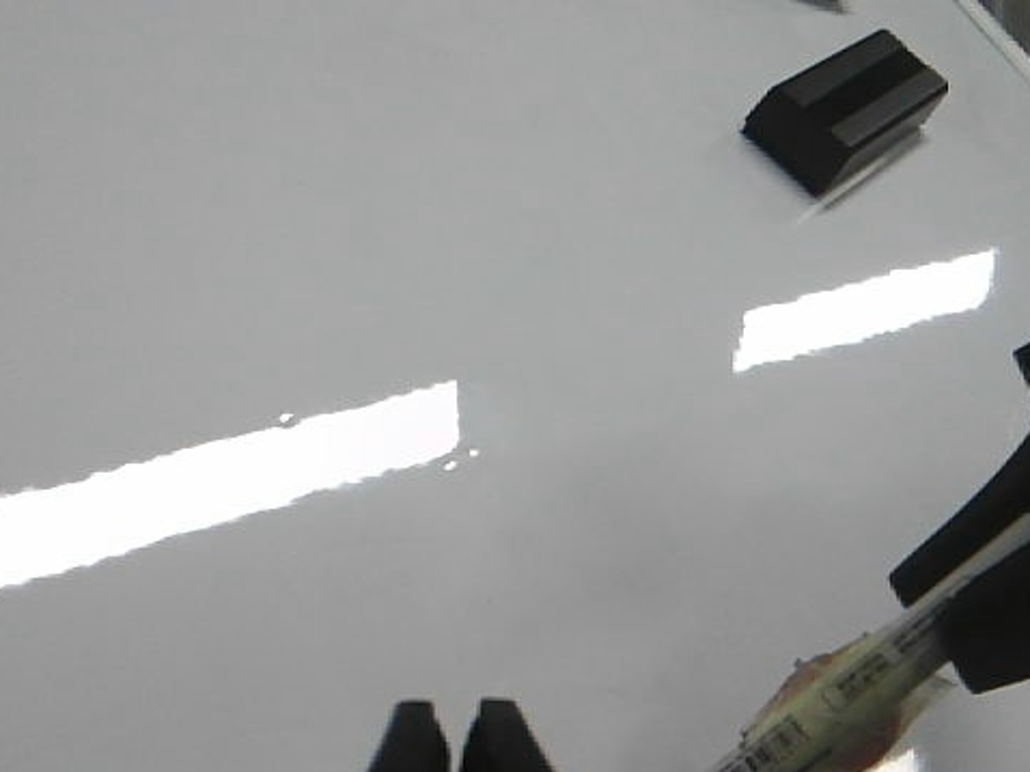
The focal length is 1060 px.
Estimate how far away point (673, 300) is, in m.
0.425
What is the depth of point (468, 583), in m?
0.322
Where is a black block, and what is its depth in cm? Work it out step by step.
Position in the image: (845, 111)
Edge pixels: (811, 67), (880, 153)
Span in the image = √((880 − 811)² + (153 − 67)²) = 110 px
True span ≈ 5.2 cm
Depth = focal length × true span ÷ span in the image = 1060 × 5.2 ÷ 110 = 50.1 cm
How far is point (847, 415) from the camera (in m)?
0.425
